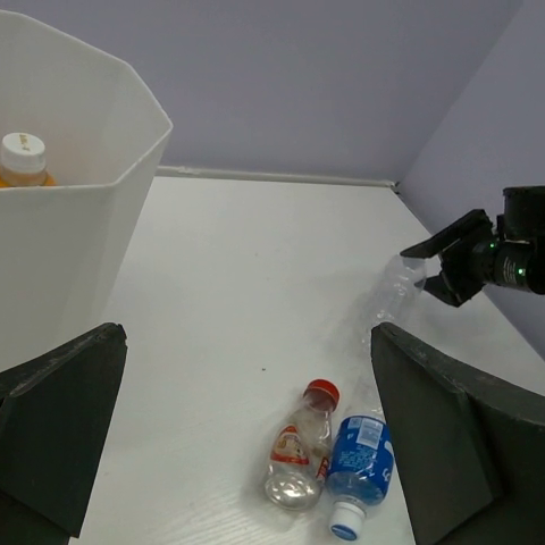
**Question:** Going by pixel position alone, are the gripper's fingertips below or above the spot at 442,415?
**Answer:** Above

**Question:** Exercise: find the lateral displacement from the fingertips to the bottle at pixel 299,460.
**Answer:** 1.5 in right

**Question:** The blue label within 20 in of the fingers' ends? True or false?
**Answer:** True

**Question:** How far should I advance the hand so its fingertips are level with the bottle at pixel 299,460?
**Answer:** 1.9 in

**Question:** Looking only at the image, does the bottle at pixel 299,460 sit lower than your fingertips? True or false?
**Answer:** True

